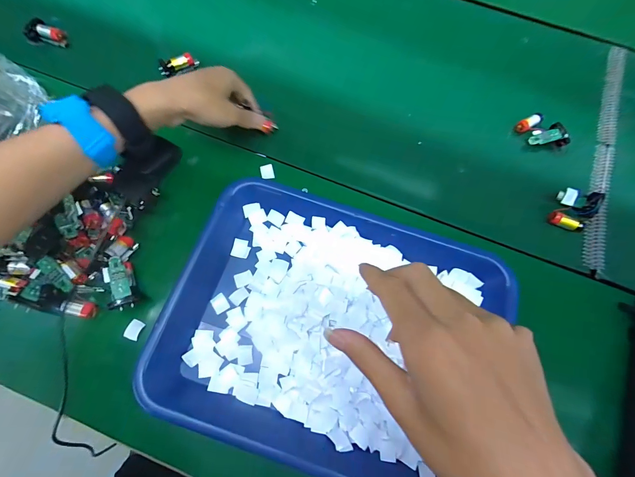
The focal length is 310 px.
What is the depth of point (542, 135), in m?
0.415
